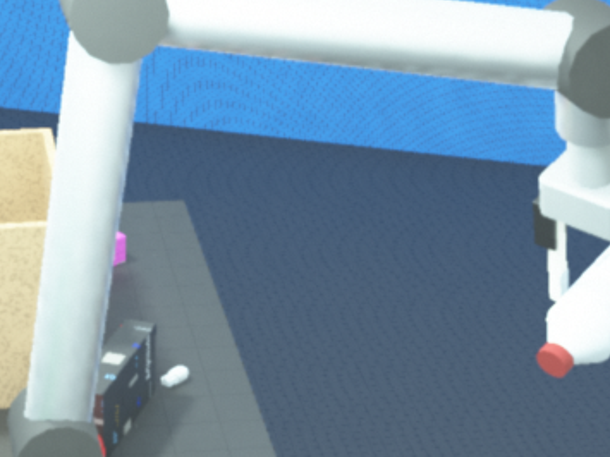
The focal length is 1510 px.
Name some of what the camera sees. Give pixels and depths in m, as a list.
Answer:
- bottle [595, 313]: 1.378 m

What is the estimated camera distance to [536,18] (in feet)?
3.937

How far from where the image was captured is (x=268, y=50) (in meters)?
1.180

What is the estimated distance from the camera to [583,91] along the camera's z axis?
119.0cm

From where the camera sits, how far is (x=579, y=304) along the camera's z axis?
1384 millimetres

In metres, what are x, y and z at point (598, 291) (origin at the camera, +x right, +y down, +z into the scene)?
(0.262, 0.057, 1.394)

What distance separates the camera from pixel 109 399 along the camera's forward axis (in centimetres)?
154.9

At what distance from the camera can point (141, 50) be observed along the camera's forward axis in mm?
1156

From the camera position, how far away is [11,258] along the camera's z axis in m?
1.588

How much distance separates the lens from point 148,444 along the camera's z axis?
63.26 inches
